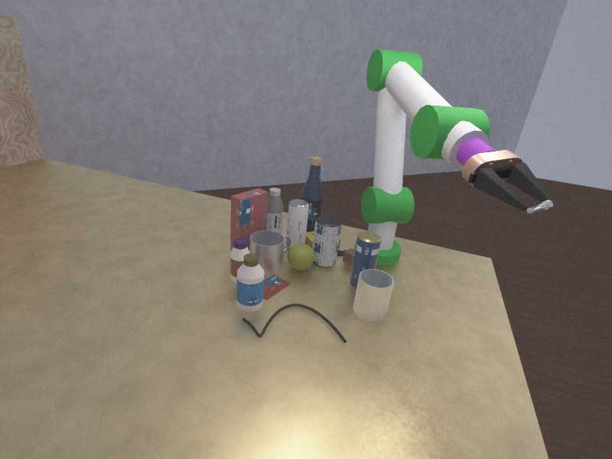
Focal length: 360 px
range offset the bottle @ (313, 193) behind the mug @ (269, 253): 6.4 inches
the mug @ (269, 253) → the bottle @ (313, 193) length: 9.9 inches
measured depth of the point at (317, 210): 41.0 inches
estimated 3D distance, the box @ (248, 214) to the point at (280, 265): 5.8 inches
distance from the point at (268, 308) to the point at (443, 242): 86.2 inches
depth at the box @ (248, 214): 35.2 inches
